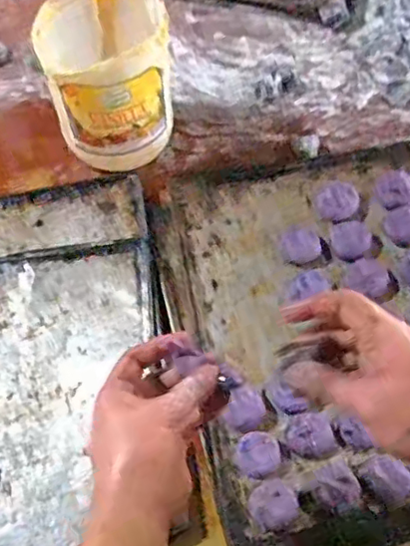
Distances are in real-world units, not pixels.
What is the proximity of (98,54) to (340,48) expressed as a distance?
1.215 feet

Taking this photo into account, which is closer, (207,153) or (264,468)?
(264,468)

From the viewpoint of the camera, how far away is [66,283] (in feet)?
2.292

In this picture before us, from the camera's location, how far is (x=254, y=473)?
0.581 m

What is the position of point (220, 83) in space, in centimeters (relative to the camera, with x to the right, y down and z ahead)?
(2.2, -26.2, 88.6)

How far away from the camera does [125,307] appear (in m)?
0.683

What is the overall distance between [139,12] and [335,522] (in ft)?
2.031

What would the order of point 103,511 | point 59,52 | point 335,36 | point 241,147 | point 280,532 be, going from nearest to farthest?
point 103,511
point 280,532
point 59,52
point 241,147
point 335,36

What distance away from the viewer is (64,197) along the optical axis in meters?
0.772

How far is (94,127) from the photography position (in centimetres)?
72.0

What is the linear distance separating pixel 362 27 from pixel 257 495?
27.48 inches

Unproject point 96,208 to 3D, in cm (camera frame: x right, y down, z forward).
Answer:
(-13.5, -7.6, 75.6)

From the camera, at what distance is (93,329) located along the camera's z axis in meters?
0.675

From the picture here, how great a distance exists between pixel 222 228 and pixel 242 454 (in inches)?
10.94

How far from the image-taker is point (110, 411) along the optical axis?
41.4cm

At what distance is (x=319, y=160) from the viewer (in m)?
0.773

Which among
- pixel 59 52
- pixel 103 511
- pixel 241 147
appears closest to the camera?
pixel 103 511

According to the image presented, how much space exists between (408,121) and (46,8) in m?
0.482

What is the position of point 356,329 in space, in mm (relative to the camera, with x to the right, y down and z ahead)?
(101, 39, 401)

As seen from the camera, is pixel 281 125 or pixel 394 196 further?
pixel 281 125

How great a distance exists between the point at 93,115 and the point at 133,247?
0.507 ft

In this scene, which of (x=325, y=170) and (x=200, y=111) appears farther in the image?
(x=200, y=111)

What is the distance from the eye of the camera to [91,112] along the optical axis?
0.700 m
